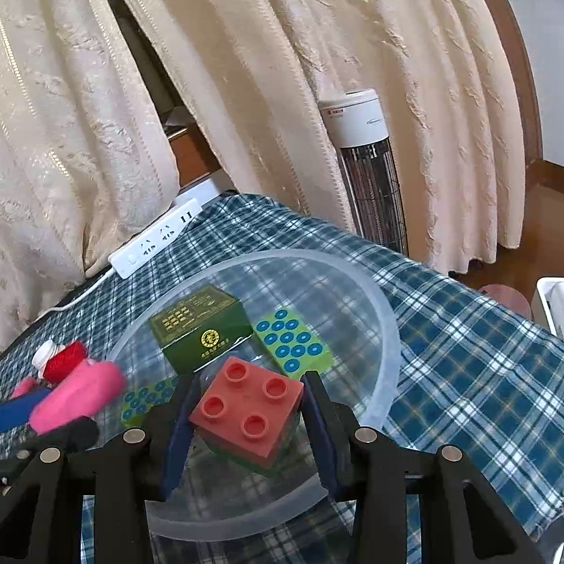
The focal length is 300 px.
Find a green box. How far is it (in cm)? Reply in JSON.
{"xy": [206, 323], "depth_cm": 19.9}
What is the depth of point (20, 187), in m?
0.35
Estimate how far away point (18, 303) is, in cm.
49.4
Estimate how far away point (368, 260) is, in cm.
23.6
